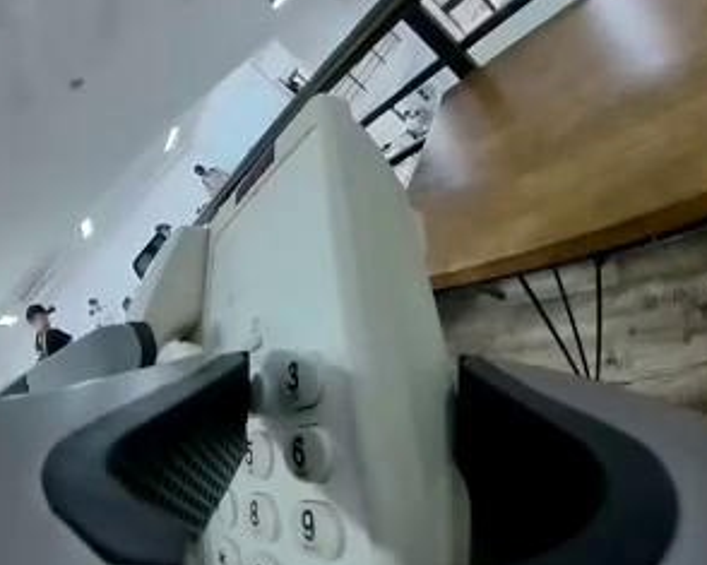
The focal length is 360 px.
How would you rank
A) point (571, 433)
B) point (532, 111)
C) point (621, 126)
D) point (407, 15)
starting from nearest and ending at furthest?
point (571, 433)
point (621, 126)
point (532, 111)
point (407, 15)

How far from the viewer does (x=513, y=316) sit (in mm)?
1617

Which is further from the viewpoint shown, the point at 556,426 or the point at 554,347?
the point at 554,347

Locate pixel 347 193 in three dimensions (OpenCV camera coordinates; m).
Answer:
(-0.002, -0.025, 0.099)

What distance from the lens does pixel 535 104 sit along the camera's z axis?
2.031 ft

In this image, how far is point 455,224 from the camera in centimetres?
64.8

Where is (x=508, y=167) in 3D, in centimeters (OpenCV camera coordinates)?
(28.1, -19.7, 59.7)

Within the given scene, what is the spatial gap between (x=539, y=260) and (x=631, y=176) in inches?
6.24

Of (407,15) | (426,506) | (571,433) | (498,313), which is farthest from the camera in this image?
(498,313)

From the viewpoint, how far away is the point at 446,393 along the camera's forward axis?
0.314 ft

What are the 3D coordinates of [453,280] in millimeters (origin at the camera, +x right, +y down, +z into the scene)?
(163, -1, 593)

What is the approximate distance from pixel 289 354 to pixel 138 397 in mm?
43

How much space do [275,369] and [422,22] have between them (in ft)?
4.039

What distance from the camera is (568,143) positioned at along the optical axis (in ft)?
1.614

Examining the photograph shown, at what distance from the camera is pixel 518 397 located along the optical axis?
71 mm

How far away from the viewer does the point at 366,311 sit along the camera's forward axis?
0.294 feet

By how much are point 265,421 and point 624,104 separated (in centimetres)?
60.1

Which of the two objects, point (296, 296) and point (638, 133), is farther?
point (638, 133)

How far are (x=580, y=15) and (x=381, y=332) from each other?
0.976 m

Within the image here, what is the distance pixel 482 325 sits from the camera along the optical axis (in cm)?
173.5

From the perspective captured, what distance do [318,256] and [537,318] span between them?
1626mm

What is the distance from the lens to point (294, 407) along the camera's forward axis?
0.099 metres

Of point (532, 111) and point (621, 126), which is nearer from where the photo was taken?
point (621, 126)
